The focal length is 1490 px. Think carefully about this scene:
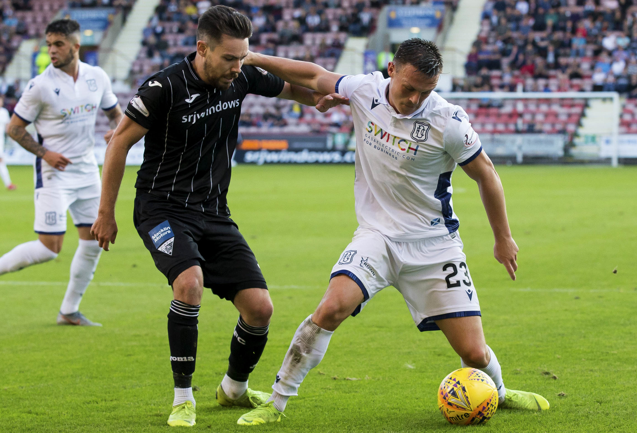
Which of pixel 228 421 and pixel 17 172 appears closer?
pixel 228 421

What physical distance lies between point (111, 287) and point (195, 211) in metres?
8.11

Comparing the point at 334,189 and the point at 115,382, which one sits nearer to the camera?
the point at 115,382

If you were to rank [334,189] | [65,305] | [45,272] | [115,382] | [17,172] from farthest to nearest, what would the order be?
[17,172], [334,189], [45,272], [65,305], [115,382]

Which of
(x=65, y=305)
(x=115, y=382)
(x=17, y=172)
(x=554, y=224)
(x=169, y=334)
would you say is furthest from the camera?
(x=17, y=172)

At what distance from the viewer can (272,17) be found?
75.5 metres

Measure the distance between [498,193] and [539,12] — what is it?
59.9 meters

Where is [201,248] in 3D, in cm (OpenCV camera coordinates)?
(-68, 19, 866)

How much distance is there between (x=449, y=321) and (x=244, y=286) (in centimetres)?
121

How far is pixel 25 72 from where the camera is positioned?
76812mm

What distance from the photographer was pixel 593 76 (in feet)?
203

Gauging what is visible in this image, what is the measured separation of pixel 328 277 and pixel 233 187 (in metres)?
23.2

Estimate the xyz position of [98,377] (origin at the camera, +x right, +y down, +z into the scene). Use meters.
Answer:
(-1.47, 1.07, 9.92)

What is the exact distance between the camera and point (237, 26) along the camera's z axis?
788cm

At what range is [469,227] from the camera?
24656 mm

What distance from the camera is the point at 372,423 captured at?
802cm

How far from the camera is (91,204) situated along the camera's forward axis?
44.1 feet

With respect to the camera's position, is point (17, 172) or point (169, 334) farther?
point (17, 172)

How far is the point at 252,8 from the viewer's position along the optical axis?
7762 cm

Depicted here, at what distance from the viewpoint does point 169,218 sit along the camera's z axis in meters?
8.37

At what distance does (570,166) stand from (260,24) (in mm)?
25032

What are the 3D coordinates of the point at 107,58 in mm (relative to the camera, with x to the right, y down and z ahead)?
(-10814, -8096, 76437)

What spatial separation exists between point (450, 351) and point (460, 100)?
51248 millimetres
